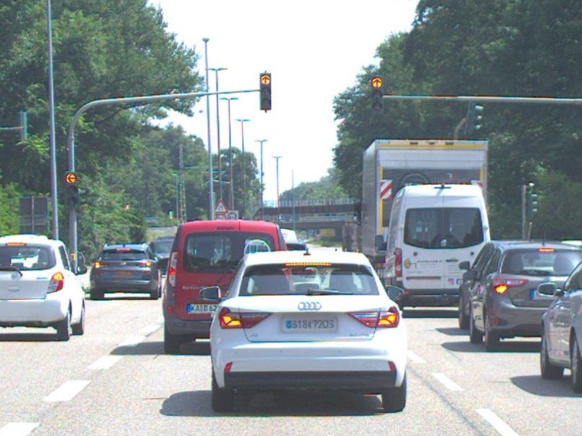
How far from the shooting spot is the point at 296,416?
21370 mm

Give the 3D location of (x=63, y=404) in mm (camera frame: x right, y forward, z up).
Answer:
(-2112, 22982, -1720)

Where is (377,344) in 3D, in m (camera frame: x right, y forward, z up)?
(0.73, 21.10, -1.07)

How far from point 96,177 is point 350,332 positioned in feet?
183

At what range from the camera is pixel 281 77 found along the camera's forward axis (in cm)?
7603

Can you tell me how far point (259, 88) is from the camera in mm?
76356

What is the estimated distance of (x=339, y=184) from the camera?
57.5 meters

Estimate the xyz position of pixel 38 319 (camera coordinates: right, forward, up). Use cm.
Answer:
(-372, 3643, -149)

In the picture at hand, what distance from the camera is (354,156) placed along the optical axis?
188 feet

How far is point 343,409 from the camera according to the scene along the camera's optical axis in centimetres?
2229

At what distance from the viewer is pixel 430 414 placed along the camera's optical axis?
2153 cm

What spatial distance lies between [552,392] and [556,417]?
359cm

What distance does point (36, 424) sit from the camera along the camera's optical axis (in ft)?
66.5

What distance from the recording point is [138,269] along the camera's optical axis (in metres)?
64.3
